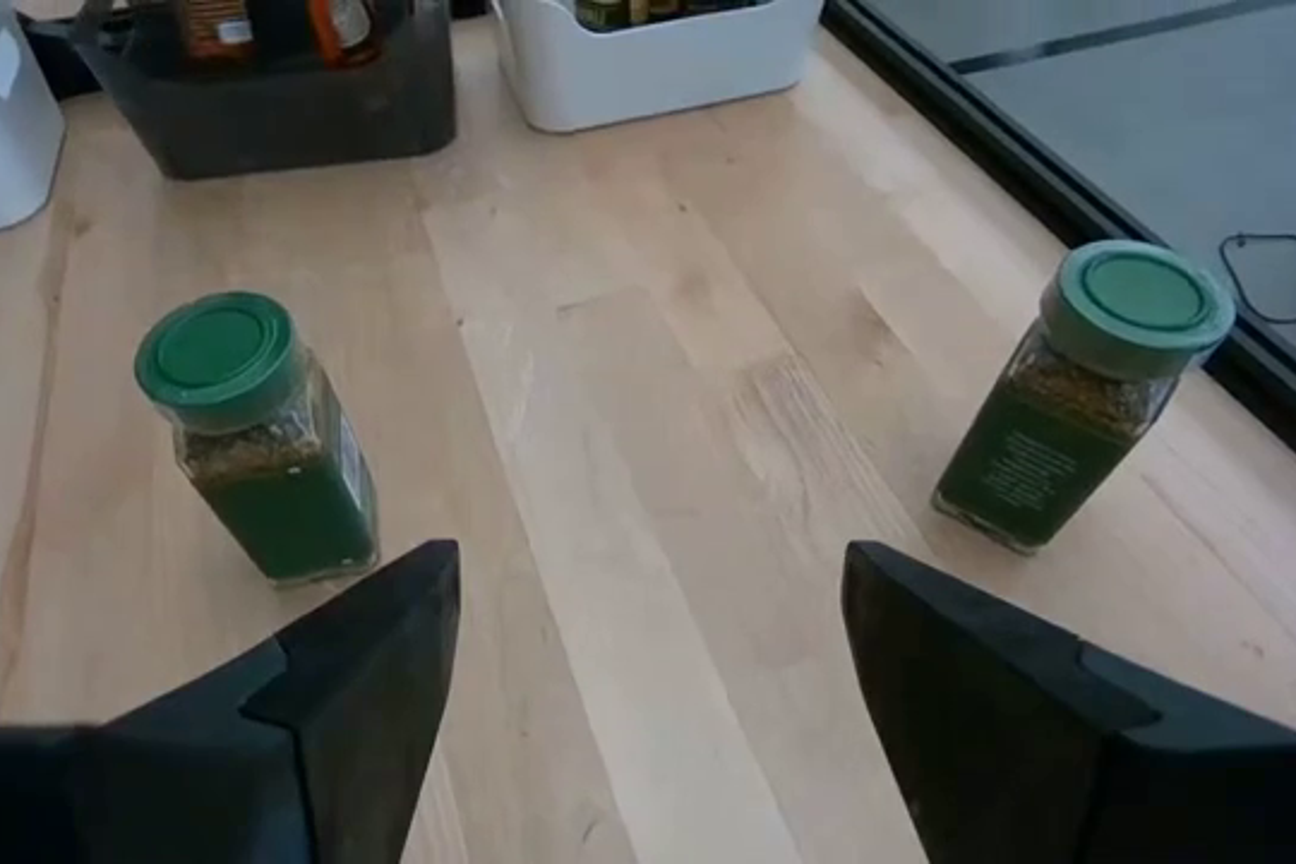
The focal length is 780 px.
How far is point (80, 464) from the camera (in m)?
0.329
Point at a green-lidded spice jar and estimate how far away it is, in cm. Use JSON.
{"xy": [1136, 313], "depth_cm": 20.9}
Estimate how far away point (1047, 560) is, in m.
0.282
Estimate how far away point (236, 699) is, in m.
0.063
